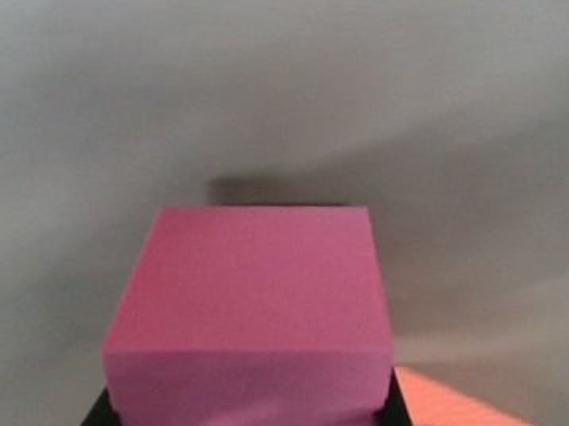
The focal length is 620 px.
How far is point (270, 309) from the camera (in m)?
0.136
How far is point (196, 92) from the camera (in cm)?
17.8
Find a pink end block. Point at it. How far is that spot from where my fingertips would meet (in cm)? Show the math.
Where the fingertips would meet: pixel (255, 390), depth ≈ 16.4 cm
Pink end block: pixel (248, 339), depth ≈ 12.7 cm
Forward = object depth - fingertip depth = 12.7 - 16.4 = -3.7 cm
Right of the fingertips ≈ 0.1 cm
Down from the fingertips ≈ -2.4 cm
Straight-line distance = √(forward² + right² + down²) = √((-3.7)² + 0.1² + (-2.4)²) = 4.4 cm
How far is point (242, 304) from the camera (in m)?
0.137
